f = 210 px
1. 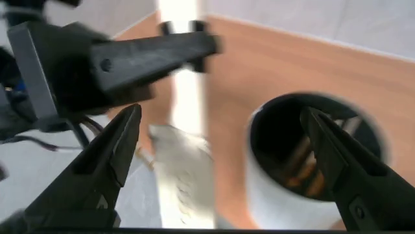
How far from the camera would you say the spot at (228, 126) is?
around 54 centimetres
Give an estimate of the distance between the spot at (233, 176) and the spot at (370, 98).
around 39 centimetres
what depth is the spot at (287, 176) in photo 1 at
around 23 centimetres
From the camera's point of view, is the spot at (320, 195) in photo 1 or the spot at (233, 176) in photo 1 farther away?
the spot at (233, 176) in photo 1
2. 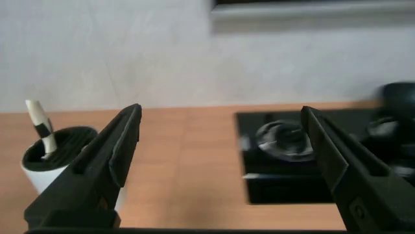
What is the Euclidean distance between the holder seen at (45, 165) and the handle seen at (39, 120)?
around 8 centimetres
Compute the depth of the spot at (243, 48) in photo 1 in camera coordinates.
around 75 centimetres
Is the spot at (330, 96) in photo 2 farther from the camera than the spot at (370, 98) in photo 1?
yep
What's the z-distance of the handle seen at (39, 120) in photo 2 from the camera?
around 38 centimetres
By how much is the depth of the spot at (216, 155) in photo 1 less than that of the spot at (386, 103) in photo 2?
18 centimetres
